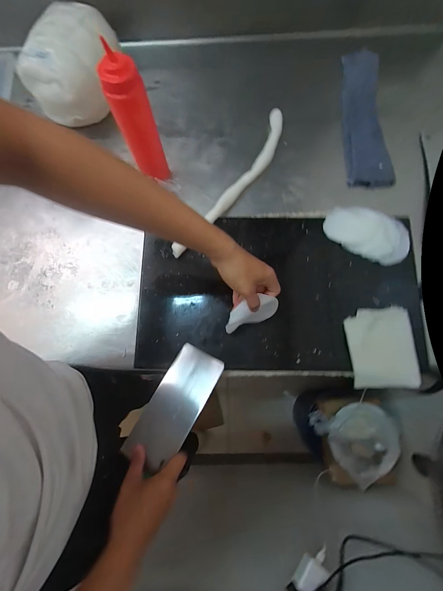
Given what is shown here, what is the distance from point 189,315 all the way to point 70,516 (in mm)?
333

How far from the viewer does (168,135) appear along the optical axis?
62.6 centimetres

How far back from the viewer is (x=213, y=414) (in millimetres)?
1307

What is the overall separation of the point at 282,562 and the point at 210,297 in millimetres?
677

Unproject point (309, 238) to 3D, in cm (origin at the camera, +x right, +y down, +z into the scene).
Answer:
(18.6, -11.9, 52.3)

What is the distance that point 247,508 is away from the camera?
2.696ft

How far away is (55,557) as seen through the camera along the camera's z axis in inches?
12.57

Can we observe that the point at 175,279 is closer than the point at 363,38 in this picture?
Yes

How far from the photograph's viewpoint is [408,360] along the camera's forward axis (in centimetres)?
44.1

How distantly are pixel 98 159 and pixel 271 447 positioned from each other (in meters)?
1.48

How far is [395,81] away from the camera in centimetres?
69.5

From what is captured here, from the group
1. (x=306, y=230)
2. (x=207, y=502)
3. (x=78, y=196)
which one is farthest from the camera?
(x=207, y=502)

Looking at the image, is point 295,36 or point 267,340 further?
point 295,36

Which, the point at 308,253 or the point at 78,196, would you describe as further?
the point at 308,253

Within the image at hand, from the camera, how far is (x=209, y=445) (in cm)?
140.2

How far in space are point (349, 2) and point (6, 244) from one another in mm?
1141

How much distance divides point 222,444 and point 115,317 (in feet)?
3.97

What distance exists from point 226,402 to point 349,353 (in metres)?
1.01

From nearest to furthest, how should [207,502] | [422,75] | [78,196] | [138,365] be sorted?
[78,196] < [138,365] < [422,75] < [207,502]

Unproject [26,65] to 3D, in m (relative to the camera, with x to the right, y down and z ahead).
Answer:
(-0.377, -0.444, 0.480)

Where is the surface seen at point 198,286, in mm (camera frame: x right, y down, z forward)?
(-47, -18, 506)

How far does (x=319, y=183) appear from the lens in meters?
0.57

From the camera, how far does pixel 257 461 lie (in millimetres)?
1168
